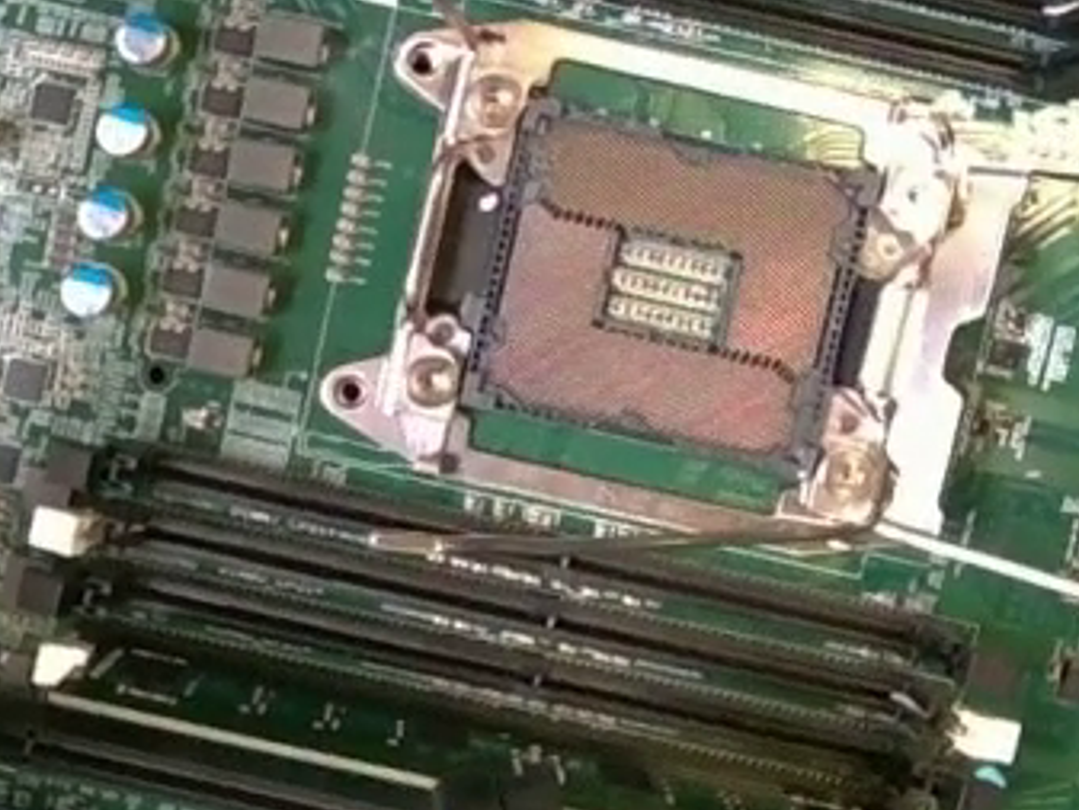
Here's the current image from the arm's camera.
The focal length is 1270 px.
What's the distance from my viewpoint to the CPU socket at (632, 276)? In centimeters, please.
Roughly 20.9 cm.
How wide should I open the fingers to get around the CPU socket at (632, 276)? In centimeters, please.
Close to 8.6 cm.
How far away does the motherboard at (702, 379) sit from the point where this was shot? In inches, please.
The camera is 8.2 in from the motherboard at (702, 379).
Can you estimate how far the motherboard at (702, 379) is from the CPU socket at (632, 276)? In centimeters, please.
It's about 2.0 cm.
